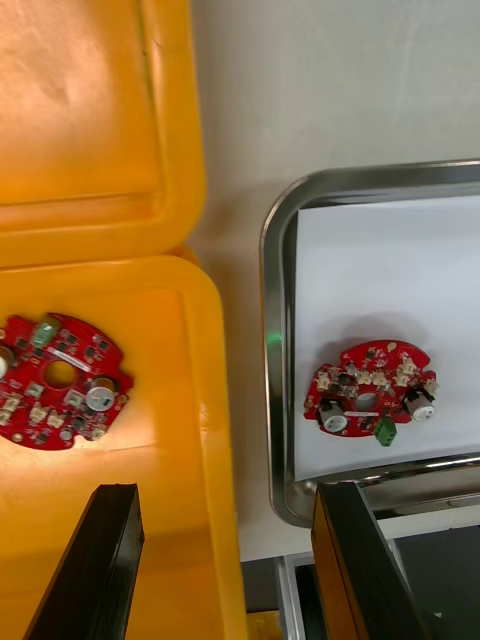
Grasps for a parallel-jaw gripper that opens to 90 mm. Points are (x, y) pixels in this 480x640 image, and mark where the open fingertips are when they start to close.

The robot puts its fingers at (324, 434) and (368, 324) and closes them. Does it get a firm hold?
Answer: Yes

